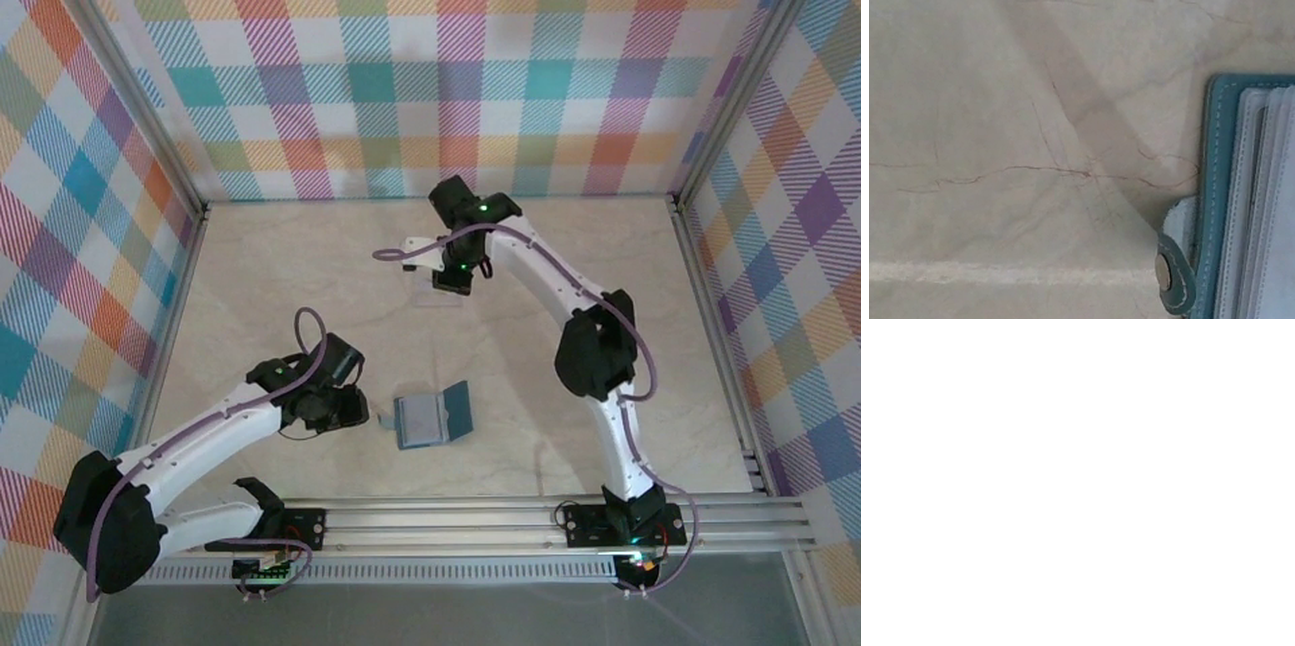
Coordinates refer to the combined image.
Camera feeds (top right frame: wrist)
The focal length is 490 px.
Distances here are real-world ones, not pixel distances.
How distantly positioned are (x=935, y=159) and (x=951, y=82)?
0.02 meters

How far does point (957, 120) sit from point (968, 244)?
0.04 meters

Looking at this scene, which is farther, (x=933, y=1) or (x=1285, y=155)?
(x=1285, y=155)

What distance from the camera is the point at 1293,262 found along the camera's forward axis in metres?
0.18

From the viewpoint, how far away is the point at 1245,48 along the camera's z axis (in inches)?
6.62

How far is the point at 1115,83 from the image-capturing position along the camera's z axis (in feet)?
0.51

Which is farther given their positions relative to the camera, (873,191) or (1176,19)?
(1176,19)

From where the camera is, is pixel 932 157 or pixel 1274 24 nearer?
pixel 932 157

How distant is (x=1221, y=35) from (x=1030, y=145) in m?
0.07

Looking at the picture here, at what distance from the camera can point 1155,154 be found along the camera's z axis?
165 mm

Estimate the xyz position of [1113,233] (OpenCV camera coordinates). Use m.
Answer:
(0.010, 0.025, 0.166)

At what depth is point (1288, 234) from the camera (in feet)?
0.58

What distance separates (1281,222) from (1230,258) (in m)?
0.02

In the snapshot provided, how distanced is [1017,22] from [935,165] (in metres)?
0.05

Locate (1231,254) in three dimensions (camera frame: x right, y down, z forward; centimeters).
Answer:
(5.1, 3.3, 17.3)

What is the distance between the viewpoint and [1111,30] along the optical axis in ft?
0.50

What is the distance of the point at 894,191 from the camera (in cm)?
13.9

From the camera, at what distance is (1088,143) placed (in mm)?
156

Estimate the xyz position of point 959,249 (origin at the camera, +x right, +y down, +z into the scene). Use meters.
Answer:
(-0.038, 0.028, 0.149)

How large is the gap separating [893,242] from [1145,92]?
91mm

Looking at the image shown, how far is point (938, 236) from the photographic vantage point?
0.15 metres
